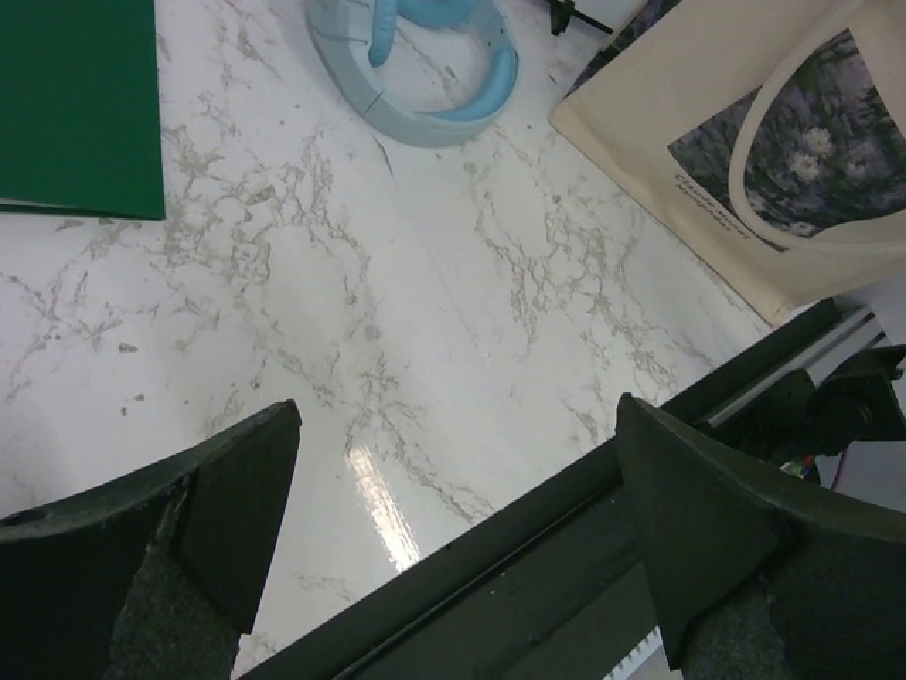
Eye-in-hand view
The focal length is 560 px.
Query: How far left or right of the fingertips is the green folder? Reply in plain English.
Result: Best guess: 25.3 cm to the left.
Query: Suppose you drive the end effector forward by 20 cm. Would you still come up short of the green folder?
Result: Yes.
